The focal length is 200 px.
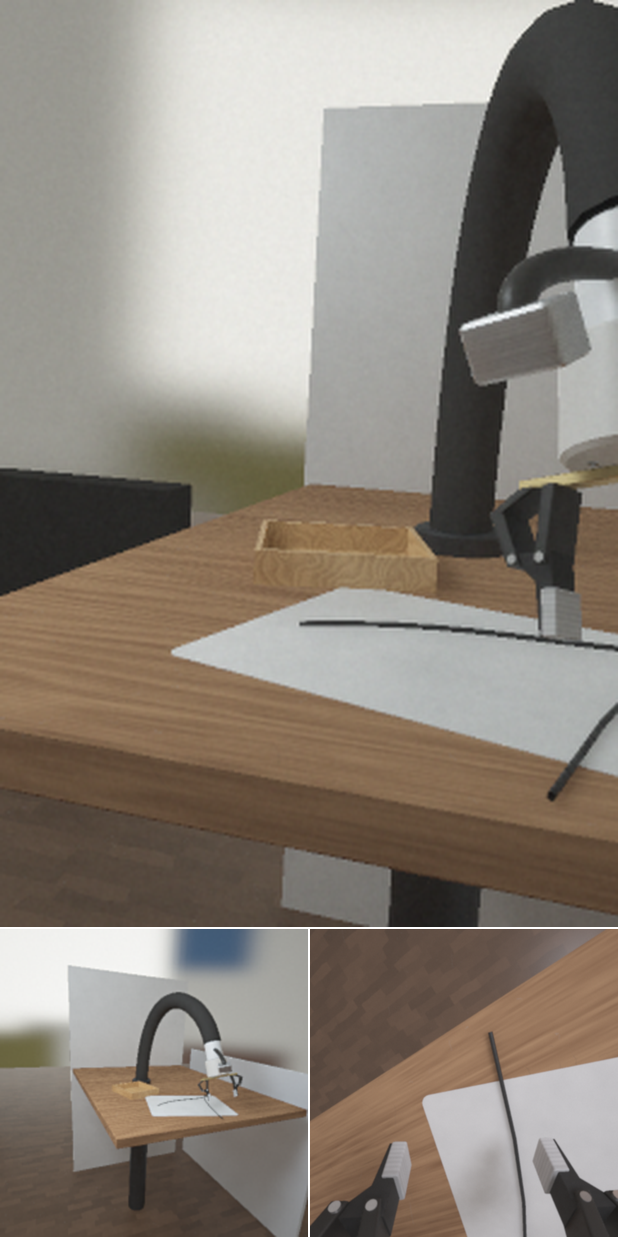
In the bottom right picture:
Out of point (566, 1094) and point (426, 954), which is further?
point (426, 954)

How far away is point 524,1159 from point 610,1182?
0.224 feet

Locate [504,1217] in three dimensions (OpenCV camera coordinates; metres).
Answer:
(0.039, 0.131, 0.199)

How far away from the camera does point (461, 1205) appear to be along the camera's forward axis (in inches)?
8.13

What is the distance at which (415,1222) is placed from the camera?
22.9 centimetres

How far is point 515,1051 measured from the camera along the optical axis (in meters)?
0.15

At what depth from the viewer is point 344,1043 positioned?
990 millimetres

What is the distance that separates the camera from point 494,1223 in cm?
20.4

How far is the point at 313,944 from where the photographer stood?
880 millimetres

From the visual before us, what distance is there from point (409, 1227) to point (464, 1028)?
0.23m

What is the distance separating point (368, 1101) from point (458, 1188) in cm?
12.2

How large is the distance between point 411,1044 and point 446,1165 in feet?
2.60

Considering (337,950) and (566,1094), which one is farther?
(337,950)

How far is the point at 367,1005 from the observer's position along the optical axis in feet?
2.98

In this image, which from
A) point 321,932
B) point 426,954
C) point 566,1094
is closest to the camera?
point 566,1094

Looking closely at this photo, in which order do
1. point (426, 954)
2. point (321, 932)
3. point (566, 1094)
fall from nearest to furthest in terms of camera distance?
1. point (566, 1094)
2. point (426, 954)
3. point (321, 932)

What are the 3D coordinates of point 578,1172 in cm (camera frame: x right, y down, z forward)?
(9.5, 7.3, 16.8)

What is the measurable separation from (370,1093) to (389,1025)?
2.646 feet

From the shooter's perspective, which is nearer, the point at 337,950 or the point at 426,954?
the point at 426,954

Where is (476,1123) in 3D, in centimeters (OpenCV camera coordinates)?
(1.1, 3.5, 17.6)

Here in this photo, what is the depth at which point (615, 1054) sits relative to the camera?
13.8 cm

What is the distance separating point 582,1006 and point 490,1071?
2.93 inches

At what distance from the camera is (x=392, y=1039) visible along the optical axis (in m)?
0.93
